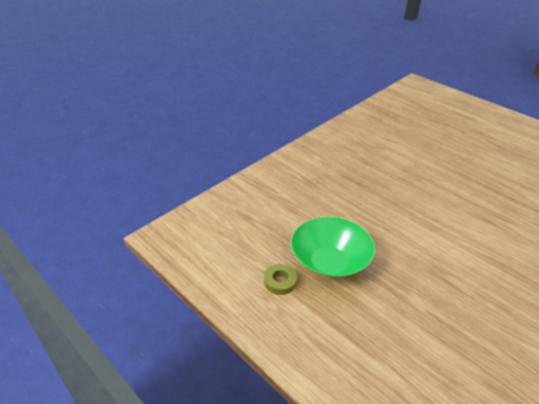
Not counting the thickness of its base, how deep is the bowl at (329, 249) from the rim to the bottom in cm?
4.7 cm.

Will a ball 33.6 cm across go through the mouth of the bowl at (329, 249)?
No.

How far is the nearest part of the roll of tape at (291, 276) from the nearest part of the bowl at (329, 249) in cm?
2.1 cm.

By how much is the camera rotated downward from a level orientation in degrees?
40 degrees.

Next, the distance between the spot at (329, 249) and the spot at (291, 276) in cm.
12.6 cm.

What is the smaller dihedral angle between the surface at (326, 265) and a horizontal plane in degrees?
0 degrees.

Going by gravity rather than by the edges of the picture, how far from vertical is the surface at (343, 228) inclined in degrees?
40 degrees.

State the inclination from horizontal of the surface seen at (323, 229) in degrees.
47 degrees.

